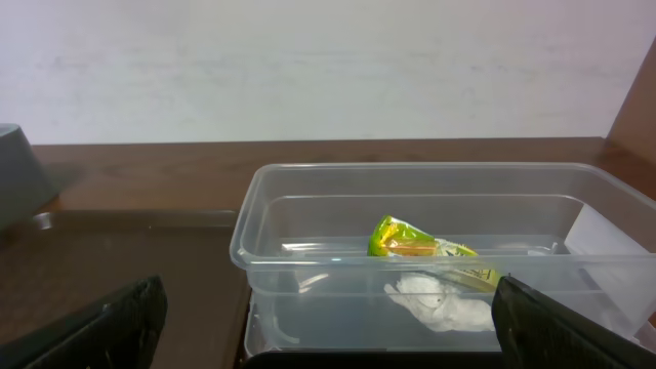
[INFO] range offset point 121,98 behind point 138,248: 227 mm
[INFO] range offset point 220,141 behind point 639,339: 351 mm
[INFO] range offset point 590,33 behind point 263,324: 299 mm
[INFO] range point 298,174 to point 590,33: 574 mm
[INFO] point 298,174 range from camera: 301 mm
